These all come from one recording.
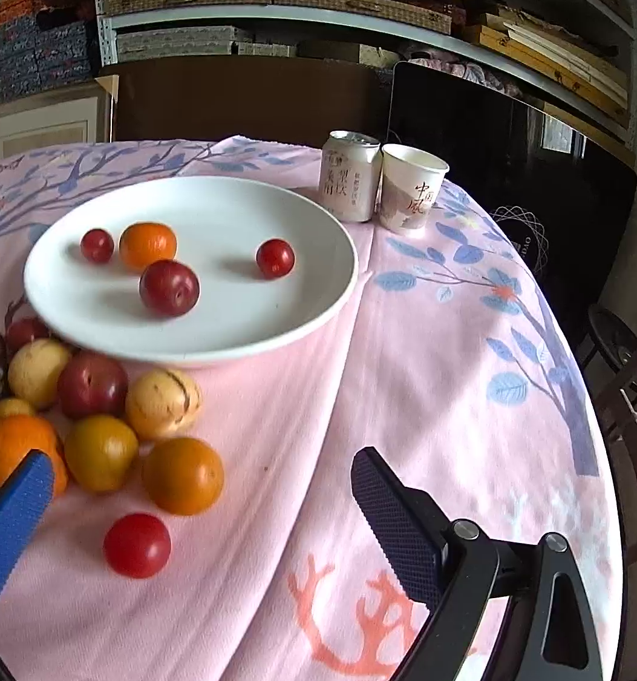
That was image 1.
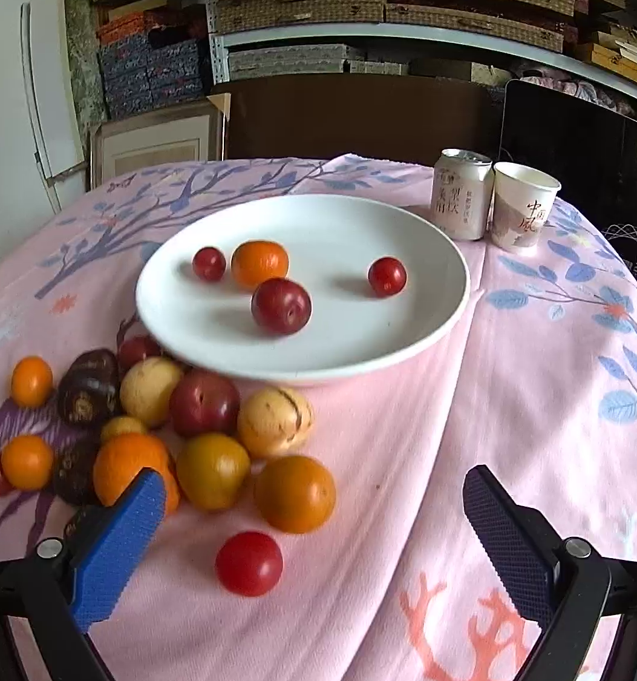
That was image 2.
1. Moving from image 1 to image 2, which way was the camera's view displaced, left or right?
left
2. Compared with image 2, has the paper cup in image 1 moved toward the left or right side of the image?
left
